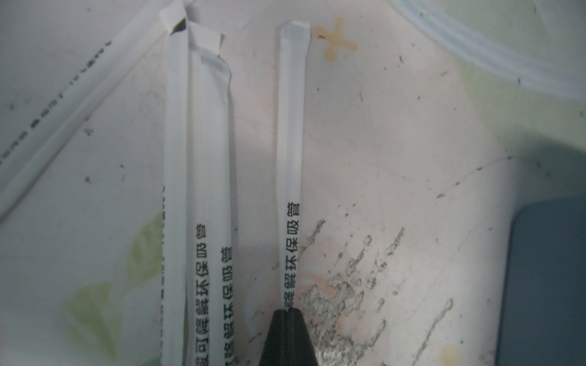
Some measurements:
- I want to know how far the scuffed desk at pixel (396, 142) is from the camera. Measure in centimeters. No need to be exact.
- The camera is 11 centimeters from the scuffed desk at pixel (396, 142).
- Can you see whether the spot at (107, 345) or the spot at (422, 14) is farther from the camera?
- The spot at (422, 14) lies farther out.
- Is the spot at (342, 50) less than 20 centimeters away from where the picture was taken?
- Yes
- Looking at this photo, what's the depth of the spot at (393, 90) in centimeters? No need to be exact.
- It's 11 centimeters away.
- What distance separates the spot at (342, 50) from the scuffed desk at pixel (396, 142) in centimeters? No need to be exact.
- It comes to 5 centimeters.
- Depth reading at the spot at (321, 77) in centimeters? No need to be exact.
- Roughly 11 centimeters from the viewpoint.
